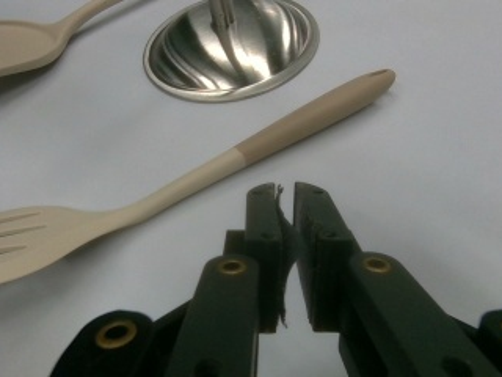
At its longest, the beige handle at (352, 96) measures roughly 10.8cm.
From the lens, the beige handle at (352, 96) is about 21.1cm away.
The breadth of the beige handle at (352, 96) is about 1.8cm.
